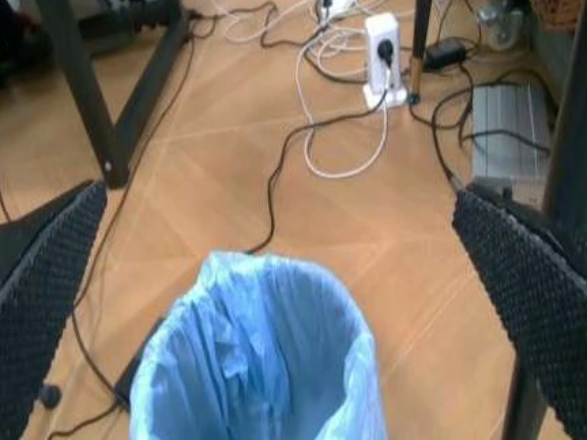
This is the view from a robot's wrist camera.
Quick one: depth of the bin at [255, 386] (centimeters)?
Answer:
Roughly 57.1 cm from the viewpoint.
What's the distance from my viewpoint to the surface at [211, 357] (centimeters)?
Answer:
51.6 cm from the camera.
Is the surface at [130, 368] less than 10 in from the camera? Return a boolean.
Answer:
false
